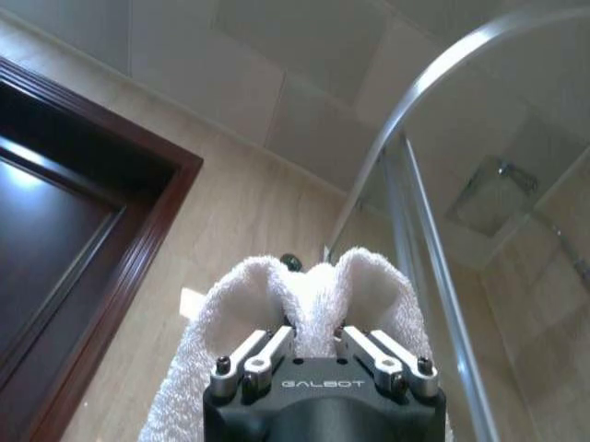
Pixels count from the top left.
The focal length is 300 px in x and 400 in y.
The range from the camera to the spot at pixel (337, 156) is one hundred twenty-six centimetres.
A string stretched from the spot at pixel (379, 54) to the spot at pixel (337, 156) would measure thirty-three centimetres.
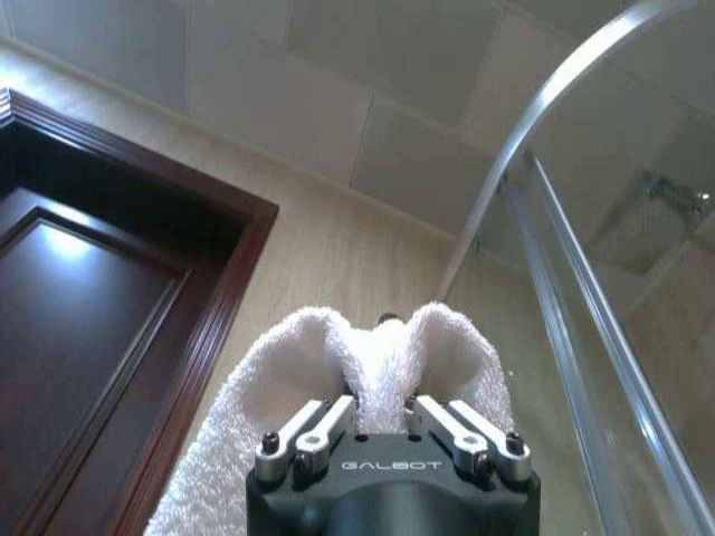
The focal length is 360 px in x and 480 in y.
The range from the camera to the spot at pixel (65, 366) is seventy-nine centimetres.
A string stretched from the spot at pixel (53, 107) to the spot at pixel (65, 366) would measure sixty-five centimetres.
